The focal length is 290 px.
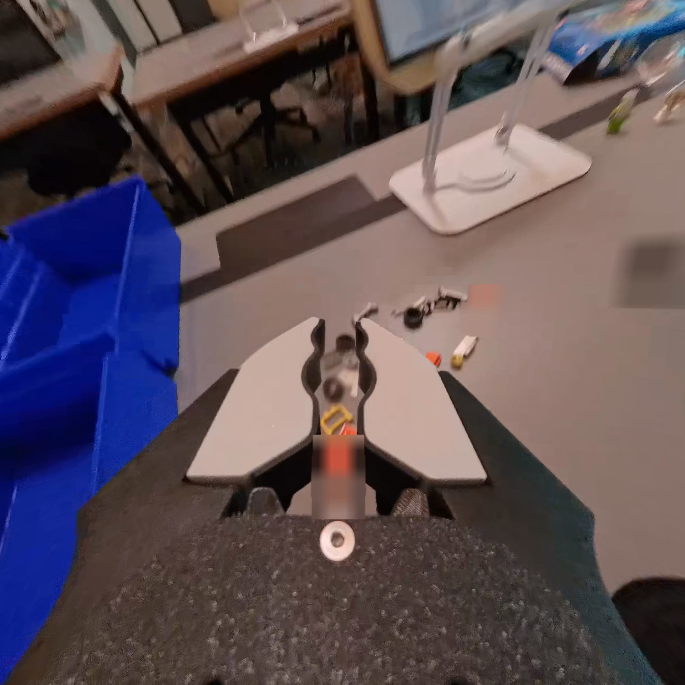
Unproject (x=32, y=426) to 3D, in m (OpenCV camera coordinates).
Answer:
(-0.336, 0.091, 0.312)

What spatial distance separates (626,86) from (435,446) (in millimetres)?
705

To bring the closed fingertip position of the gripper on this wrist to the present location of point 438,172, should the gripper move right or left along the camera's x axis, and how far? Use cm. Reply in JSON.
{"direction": "right", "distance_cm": 14.4}

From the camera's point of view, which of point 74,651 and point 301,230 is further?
point 301,230

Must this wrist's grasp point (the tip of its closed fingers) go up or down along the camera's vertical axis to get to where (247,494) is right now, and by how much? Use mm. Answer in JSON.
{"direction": "down", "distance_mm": 42}

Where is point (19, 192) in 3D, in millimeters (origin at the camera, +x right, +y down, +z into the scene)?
(-3109, -1447, 2766)

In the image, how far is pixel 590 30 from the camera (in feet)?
1.514

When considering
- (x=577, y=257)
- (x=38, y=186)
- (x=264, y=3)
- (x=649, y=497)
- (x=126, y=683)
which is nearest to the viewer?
(x=126, y=683)

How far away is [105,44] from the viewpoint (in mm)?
3061

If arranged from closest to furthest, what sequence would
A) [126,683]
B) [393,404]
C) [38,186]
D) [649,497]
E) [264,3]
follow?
[126,683] < [393,404] < [649,497] < [264,3] < [38,186]

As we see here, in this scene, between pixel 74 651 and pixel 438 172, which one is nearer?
pixel 74 651

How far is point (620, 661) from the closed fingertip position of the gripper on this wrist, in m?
0.123

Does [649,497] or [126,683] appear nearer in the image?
[126,683]

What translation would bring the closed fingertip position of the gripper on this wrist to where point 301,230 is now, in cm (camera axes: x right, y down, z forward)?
(-6.1, -16.1, 29.2)

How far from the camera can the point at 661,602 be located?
166 millimetres

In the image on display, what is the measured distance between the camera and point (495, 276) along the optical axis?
0.320 metres

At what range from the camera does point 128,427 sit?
0.230 meters

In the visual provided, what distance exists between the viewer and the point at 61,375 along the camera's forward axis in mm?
275

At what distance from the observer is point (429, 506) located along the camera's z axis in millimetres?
63

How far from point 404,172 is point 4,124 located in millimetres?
1554

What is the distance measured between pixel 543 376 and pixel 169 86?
5.311 feet

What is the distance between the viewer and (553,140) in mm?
419

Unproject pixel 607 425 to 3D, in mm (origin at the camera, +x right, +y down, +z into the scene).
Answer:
(209, 66, 227)

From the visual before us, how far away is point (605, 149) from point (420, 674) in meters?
0.575

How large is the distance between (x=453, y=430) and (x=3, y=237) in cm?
248.8

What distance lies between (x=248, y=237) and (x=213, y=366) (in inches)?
8.88

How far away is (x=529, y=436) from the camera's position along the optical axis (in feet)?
0.770
